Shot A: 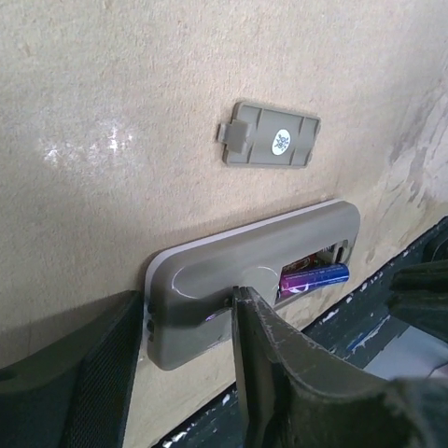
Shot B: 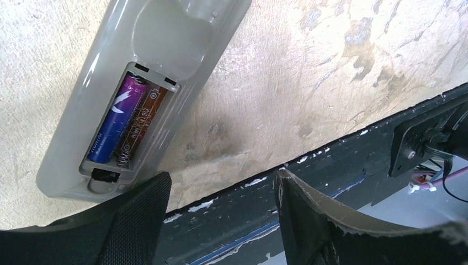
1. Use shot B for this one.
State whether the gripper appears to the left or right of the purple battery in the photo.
right
